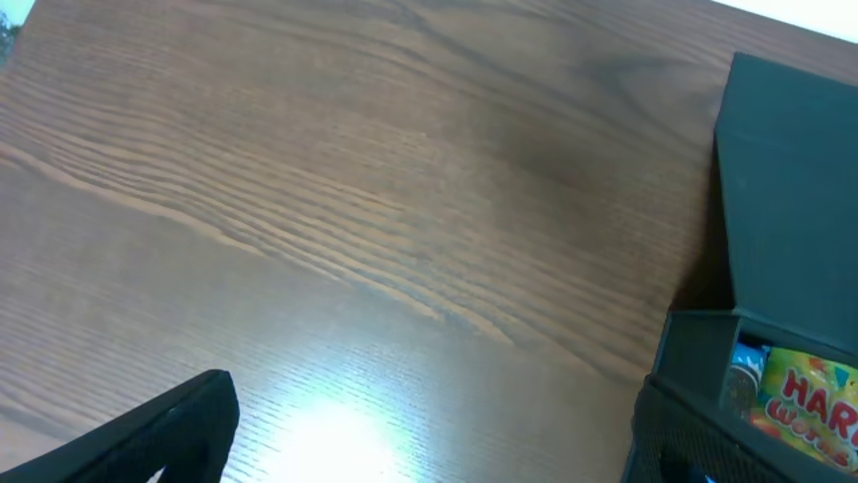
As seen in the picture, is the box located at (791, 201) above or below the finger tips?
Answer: Above
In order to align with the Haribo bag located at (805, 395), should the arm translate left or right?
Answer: Right
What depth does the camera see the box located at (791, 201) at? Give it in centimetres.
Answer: ~34.9 centimetres
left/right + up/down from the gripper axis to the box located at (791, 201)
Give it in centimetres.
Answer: 29.2 centimetres right; 5.2 centimetres down
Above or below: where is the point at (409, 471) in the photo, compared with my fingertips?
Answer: Below
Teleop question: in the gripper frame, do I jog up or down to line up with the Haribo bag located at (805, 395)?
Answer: Down
